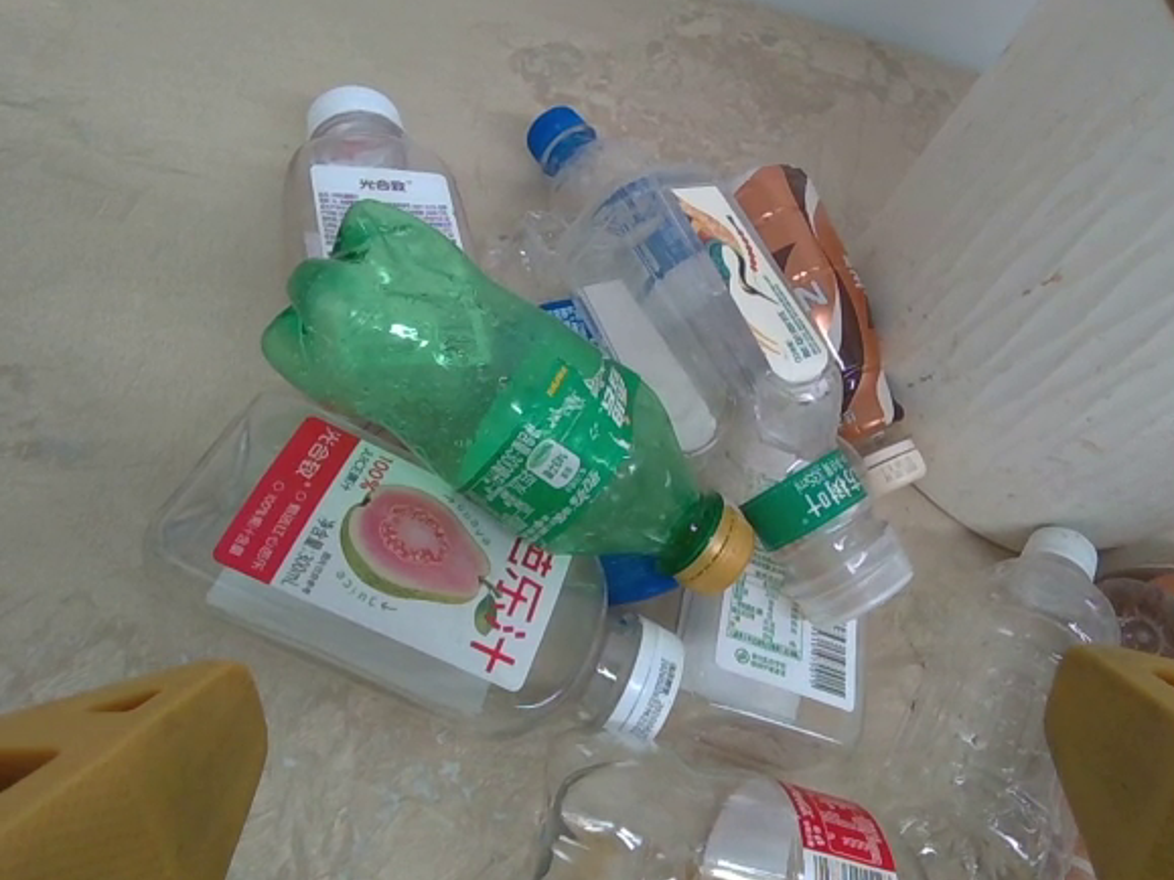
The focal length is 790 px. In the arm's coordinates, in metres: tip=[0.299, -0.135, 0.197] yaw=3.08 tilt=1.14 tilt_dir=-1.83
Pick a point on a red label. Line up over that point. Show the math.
Red label: at (254, 546)
Where the gripper would land: (399, 862)
Gap right in the picture ~ -0.060 m
Gap up in the picture ~ 0.067 m
Picture right, in the arm's axes = (cos(yaw), sin(yaw)) = (cos(3.08), sin(3.08)) = (-0.998, 0.062)
Picture up, in the arm's axes = (-sin(yaw), cos(yaw)) = (-0.062, -0.998)
Move = gap right * picture right + gap up * picture up = -0.060 * (-0.998, 0.062) + 0.067 * (-0.062, -0.998) = (0.056, -0.071) m
Goal = tip + move = (0.299, -0.135) + (0.056, -0.071) = (0.355, -0.206) m
Length of the move = sqrt(0.056**2 + (-0.071)**2) = 0.090 m
Lined up already (within 0.02 m)? 0.090 >= 0.02, so no
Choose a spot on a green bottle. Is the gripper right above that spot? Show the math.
Green bottle: at (398, 335)
Where the gripper would land: (399, 862)
Gap right in the picture ~ -0.038 m
Gap up in the picture ~ 0.111 m
Picture right, in the arm's axes = (cos(yaw), sin(yaw)) = (cos(3.08), sin(3.08)) = (-0.998, 0.062)
Picture up, in the arm's axes = (-sin(yaw), cos(yaw)) = (-0.062, -0.998)
Move = gap right * picture right + gap up * picture up = -0.038 * (-0.998, 0.062) + 0.111 * (-0.062, -0.998) = (0.031, -0.113) m
Goal = tip + move = (0.299, -0.135) + (0.031, -0.113) = (0.330, -0.248) m
Length of the move = sqrt(0.031**2 + (-0.113)**2) = 0.117 m
Lined up (within 0.02 m)? 0.117 >= 0.02, so no
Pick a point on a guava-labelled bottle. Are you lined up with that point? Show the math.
Guava-labelled bottle: at (357, 153)
Where the gripper would land: (399, 862)
Gap right in the picture ~ -0.070 m
Gap up in the picture ~ 0.235 m
Picture right, in the arm's axes = (cos(yaw), sin(yaw)) = (cos(3.08), sin(3.08)) = (-0.998, 0.062)
Picture up, in the arm's axes = (-sin(yaw), cos(yaw)) = (-0.062, -0.998)
Move = gap right * picture right + gap up * picture up = -0.070 * (-0.998, 0.062) + 0.235 * (-0.062, -0.998) = (0.055, -0.239) m
Goal = tip + move = (0.299, -0.135) + (0.055, -0.239) = (0.354, -0.374) m
Length of the move = sqrt(0.055**2 + (-0.239)**2) = 0.245 m
Lined up (within 0.02 m)? 0.245 >= 0.02, so no
